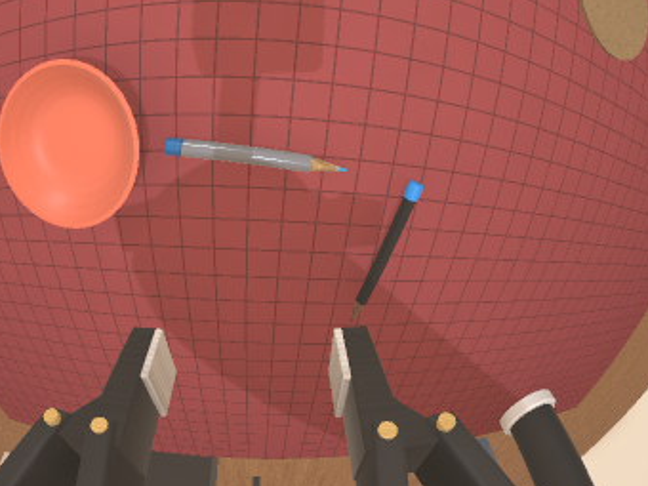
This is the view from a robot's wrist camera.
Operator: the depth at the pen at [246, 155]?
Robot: Approx. 183 millimeters.
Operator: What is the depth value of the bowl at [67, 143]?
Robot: Approx. 163 millimeters.
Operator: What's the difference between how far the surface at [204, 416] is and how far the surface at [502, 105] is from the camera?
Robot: Approx. 115 millimeters.
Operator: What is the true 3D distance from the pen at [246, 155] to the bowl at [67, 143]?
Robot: Approx. 115 millimeters.
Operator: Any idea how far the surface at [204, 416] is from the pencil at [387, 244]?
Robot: Approx. 257 millimeters.
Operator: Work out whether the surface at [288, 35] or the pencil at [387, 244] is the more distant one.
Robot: The pencil at [387, 244].
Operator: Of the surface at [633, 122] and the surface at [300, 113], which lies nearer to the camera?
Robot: The surface at [300, 113].
